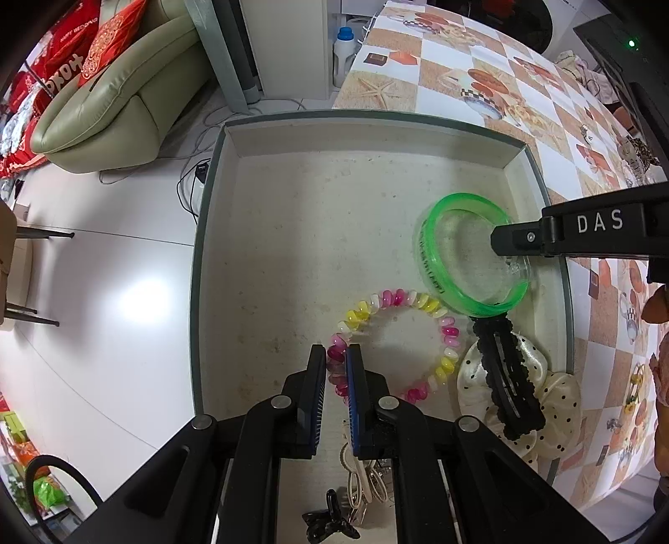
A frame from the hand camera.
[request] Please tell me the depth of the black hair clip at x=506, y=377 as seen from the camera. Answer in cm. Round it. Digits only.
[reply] 11
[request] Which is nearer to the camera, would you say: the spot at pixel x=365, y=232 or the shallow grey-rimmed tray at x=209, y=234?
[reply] shallow grey-rimmed tray at x=209, y=234
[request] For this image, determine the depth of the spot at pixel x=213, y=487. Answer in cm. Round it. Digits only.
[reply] 5
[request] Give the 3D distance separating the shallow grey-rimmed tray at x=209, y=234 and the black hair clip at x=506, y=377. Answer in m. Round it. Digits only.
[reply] 0.17
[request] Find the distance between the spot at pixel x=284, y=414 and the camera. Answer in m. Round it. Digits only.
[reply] 0.07
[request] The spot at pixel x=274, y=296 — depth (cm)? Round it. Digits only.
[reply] 14
